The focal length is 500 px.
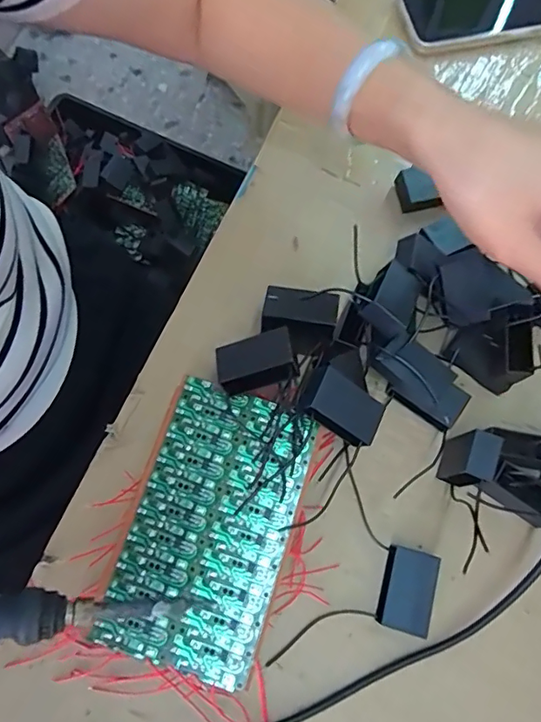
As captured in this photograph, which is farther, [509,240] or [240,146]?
[240,146]

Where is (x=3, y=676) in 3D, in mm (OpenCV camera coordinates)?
(-163, 192, 292)

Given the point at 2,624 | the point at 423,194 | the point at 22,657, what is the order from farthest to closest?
the point at 423,194
the point at 22,657
the point at 2,624

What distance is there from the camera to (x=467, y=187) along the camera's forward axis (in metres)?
0.256

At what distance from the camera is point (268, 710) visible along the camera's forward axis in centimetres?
29.3

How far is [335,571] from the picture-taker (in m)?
0.319

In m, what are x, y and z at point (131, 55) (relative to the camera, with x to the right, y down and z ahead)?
(-0.374, -0.820, 1.370)

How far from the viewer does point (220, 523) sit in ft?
0.964

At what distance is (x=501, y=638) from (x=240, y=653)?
0.551ft

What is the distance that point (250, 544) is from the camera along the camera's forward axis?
0.291 m

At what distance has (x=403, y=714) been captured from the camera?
300 mm

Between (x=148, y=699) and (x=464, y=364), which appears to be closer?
(x=148, y=699)

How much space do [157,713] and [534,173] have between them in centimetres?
35.9

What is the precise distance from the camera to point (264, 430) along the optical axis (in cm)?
31.3

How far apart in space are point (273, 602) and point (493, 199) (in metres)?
0.248

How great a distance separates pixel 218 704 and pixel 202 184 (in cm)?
83.0

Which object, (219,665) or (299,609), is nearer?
(219,665)

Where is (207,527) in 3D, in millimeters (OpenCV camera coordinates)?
(-37, 99, 293)

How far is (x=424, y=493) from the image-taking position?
340 millimetres

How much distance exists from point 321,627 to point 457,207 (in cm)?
26.0

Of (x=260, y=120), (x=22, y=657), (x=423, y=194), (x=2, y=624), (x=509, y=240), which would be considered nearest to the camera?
(x=2, y=624)

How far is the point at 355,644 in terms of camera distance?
309 millimetres

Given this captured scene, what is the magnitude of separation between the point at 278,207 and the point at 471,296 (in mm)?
166
